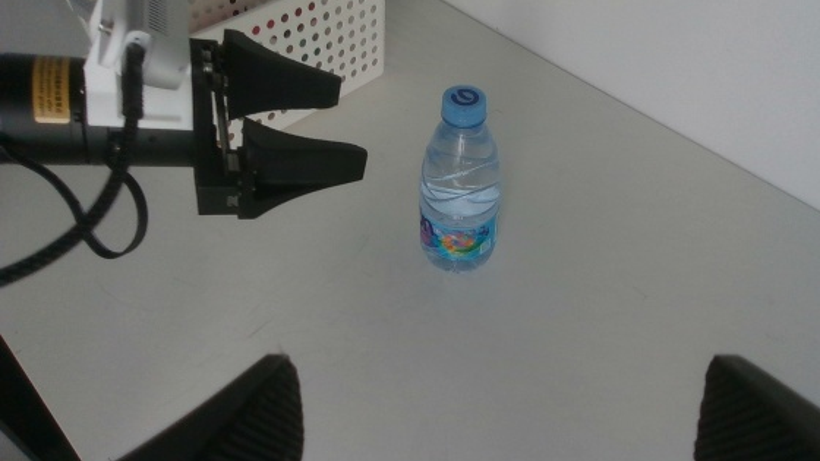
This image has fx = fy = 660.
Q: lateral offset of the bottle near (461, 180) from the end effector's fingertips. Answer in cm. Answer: Left by 1 cm
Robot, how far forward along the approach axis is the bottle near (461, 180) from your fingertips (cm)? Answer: 35 cm
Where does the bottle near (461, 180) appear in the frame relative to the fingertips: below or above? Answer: Above
